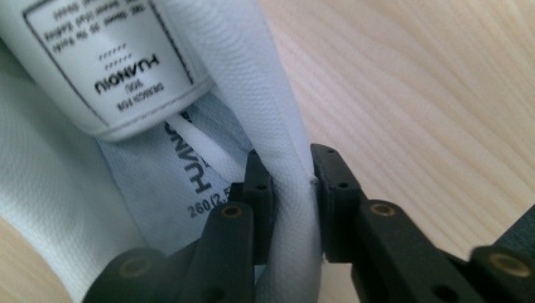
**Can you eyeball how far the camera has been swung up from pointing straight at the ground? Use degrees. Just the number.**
8

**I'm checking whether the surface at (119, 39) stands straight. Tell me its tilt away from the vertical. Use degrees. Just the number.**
82

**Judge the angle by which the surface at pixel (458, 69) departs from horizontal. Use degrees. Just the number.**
0

